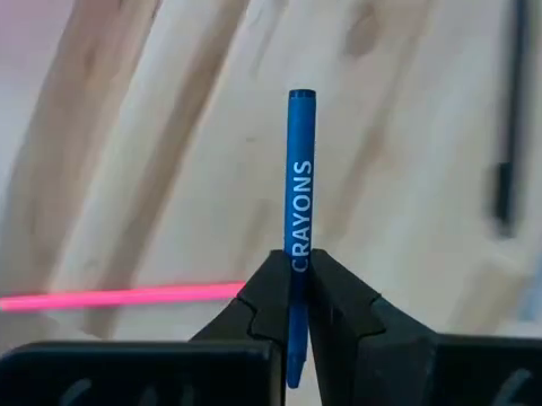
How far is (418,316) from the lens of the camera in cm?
21.8

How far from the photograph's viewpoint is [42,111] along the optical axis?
0.20 m

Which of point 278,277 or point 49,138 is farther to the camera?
point 49,138

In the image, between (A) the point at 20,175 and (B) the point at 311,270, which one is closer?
(B) the point at 311,270

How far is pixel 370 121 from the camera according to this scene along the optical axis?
20.9 cm

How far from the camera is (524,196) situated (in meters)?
0.21

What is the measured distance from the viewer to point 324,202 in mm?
212

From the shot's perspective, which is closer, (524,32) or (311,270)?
(311,270)

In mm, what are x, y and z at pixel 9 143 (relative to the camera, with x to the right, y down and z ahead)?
(-149, -34, 205)

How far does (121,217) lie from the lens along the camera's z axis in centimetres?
21.0

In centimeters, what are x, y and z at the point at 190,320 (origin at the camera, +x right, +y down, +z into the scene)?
(-4.8, 7.0, 21.6)

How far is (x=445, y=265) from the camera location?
0.22 meters

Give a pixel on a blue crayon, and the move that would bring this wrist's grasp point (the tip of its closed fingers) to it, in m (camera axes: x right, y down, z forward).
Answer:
(299,179), offset (-0.002, -0.026, -0.019)

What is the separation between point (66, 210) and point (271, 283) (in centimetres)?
17.4

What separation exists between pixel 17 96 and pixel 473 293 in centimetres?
28.8

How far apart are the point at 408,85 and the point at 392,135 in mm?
30

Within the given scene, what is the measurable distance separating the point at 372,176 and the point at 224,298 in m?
0.11

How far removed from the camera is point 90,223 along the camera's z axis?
21.0 cm
